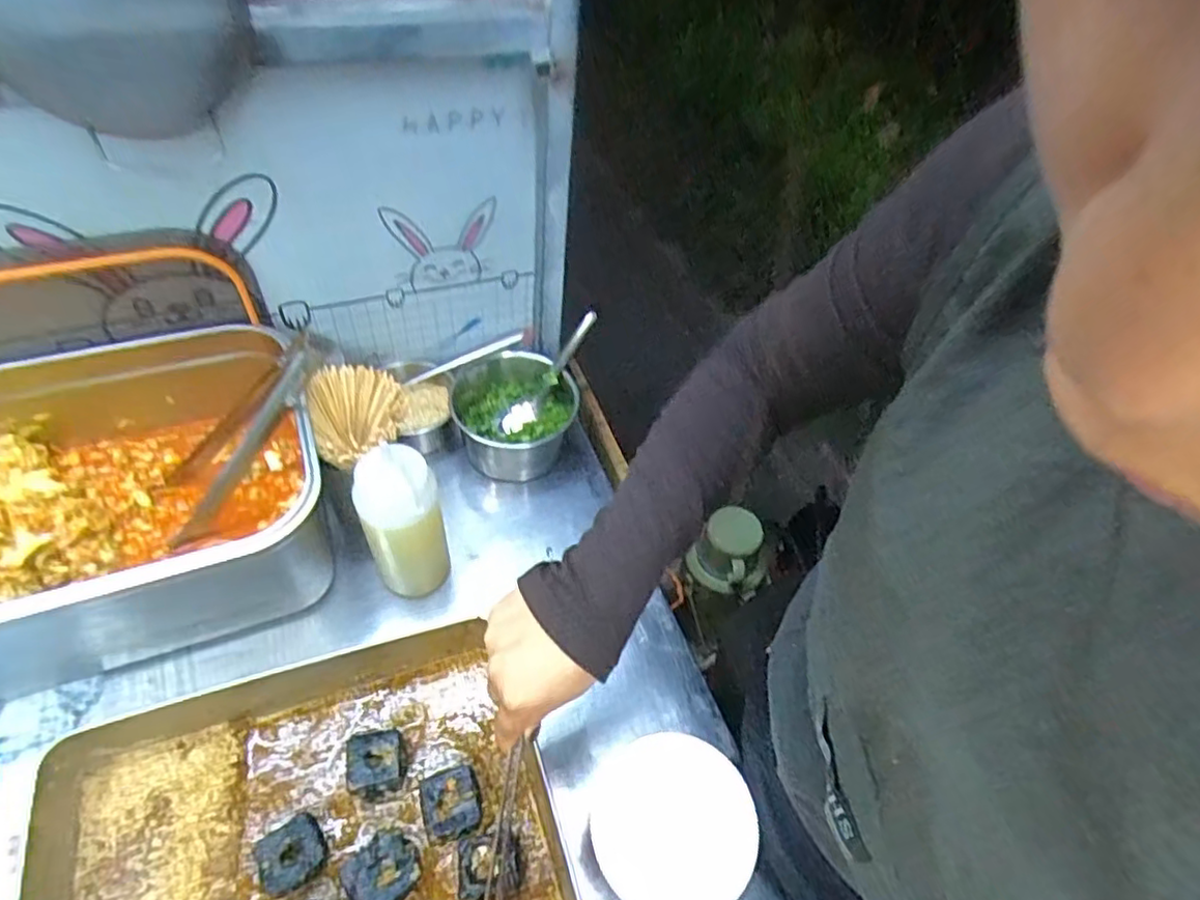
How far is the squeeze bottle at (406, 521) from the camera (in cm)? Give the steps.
Endpoints: (380, 443), (430, 594)
True size: about 14.0 cm
Size in pixels = sqrt((430 - 380)^2 + (594 - 443)^2) = 159 px
Focal length: about 650 px
Distance = focal length * true size / size in pixels = 650 * 14.0 / 159 = 57.2 cm
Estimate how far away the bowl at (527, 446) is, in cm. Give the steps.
Endpoints: (515, 350), (515, 483)
True size: about 15.0 cm
Size in pixels = 483 - 350 = 133 px
Distance = focal length * true size / size in pixels = 650 * 15.0 / 133 = 73.3 cm
